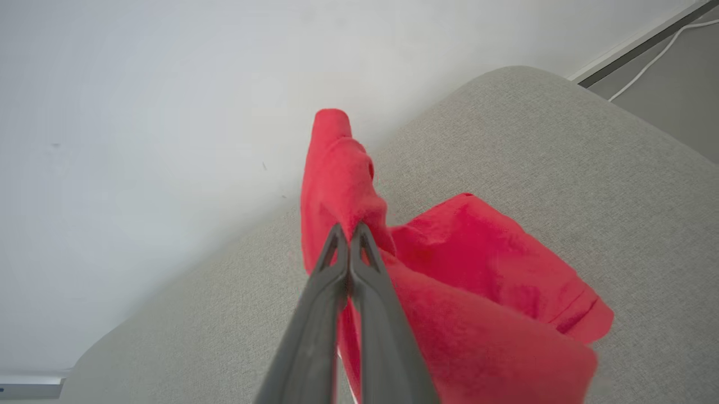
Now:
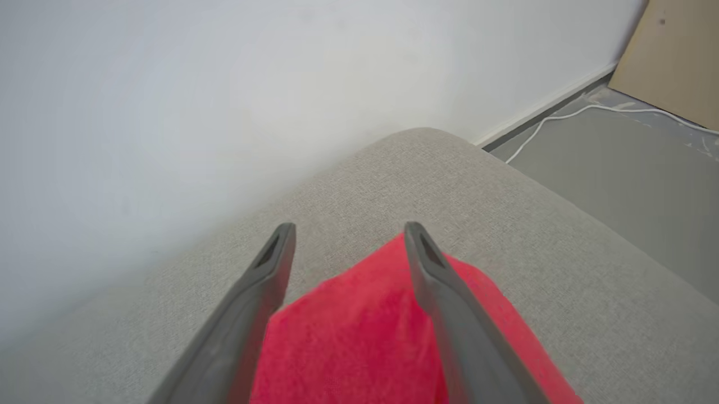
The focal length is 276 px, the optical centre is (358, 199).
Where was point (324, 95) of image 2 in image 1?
[408, 49]
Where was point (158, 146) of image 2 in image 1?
[282, 115]
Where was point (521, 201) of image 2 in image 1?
[605, 135]
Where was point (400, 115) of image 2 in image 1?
[488, 54]
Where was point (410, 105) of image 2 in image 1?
[498, 42]
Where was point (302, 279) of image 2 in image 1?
[396, 210]
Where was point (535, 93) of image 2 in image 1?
[664, 1]
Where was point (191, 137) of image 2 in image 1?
[305, 105]
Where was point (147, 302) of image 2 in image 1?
[291, 227]
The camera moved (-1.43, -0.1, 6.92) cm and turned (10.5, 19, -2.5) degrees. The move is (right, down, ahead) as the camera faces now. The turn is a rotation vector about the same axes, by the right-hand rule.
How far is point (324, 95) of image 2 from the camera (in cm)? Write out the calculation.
Same point in image 1: (408, 49)
Lens distortion: small
Corrected for the turn = (408, 49) rotated by (-10.5, -19, 2.5) degrees = (320, 110)
Shift in y = 110 − 95 = 15 px
Pixels from centre = 110 − 199 = -89 px
Depth = (focal length × move down − pixels from centre × move ahead) ÷ shift = (276 × (-0.1) − (-89) × 6.92) ÷ 15 = (-27.6 − (-615.88)) ÷ 15 = 588.28 ÷ 15 = 39.2 cm
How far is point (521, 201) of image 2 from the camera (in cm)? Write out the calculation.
Same point in image 1: (605, 135)
Lens distortion: too large to triangulate
Depth by eye ≈ 27.1 cm
